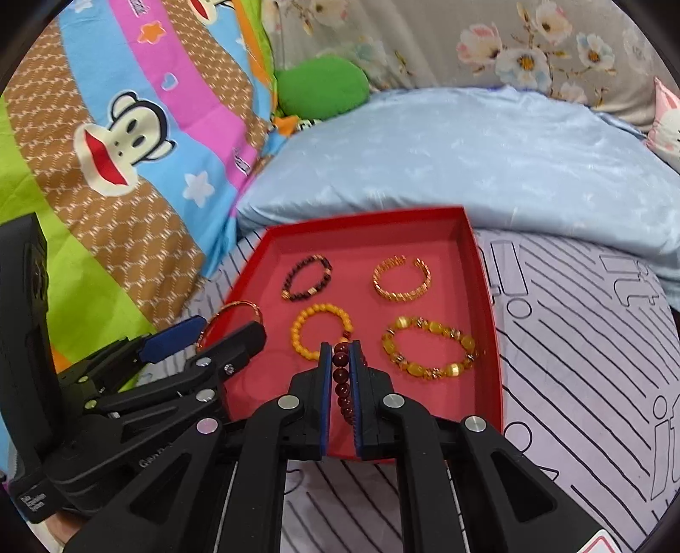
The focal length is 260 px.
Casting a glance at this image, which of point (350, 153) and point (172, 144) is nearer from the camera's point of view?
point (172, 144)

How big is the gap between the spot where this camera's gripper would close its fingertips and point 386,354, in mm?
97

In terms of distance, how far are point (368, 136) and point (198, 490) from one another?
61.4cm

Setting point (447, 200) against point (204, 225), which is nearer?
point (447, 200)

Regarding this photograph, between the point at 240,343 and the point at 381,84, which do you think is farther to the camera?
the point at 381,84

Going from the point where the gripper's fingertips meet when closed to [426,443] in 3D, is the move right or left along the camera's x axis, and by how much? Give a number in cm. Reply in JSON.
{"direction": "right", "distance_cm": 2.2}

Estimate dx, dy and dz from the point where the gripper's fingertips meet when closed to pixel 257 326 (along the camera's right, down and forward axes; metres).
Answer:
(-0.048, -0.014, 0.013)

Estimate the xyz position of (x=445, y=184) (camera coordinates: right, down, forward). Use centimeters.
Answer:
(13.9, -13.6, 31.4)

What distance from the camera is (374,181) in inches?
14.07

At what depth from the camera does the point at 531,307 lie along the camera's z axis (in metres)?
0.200

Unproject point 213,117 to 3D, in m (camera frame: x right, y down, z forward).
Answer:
(-0.262, -0.348, 0.413)

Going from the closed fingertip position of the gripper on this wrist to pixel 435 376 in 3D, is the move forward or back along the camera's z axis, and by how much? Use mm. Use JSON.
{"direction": "forward", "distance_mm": 57}

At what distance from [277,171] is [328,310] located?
14.40 inches

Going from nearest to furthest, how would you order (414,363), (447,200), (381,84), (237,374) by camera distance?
1. (414,363)
2. (237,374)
3. (447,200)
4. (381,84)

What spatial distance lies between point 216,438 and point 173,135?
1.698ft

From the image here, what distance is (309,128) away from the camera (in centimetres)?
72.9

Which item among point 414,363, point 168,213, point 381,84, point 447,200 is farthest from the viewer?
point 381,84

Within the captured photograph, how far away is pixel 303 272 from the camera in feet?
1.047

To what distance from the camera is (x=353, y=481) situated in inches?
5.99

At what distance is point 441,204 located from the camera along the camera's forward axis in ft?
0.966

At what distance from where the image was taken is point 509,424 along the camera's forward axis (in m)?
0.145

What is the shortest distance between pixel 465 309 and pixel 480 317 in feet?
0.115

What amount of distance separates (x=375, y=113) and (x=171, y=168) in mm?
605

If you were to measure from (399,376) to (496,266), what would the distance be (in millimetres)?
156

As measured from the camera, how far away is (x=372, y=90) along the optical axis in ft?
2.732

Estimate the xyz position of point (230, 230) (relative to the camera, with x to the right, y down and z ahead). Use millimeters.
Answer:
(-200, -101, 439)

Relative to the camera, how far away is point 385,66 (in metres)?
0.727
